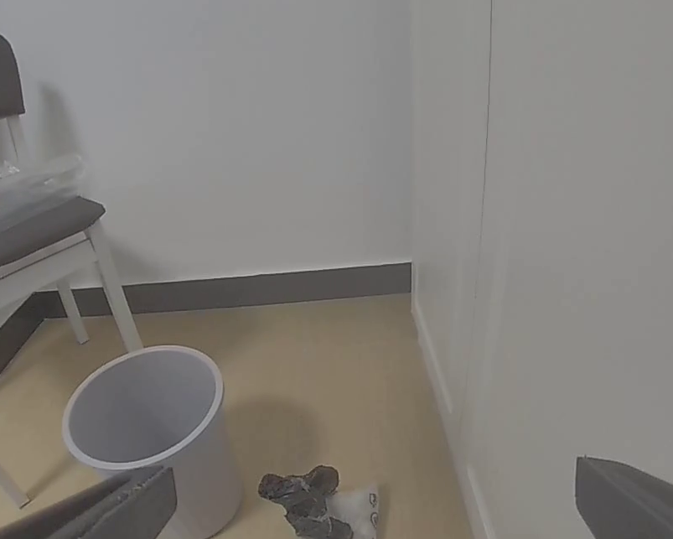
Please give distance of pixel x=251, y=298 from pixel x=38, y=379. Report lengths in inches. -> about 23.2in
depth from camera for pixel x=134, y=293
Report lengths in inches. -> about 45.5in
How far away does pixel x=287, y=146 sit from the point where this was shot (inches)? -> about 38.6in
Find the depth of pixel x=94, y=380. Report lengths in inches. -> about 23.5in
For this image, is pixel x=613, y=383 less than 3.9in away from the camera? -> no
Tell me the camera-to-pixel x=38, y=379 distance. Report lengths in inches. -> about 37.4in
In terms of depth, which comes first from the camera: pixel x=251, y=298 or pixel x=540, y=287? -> pixel x=540, y=287
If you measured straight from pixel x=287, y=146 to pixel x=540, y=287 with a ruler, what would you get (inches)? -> about 31.0in
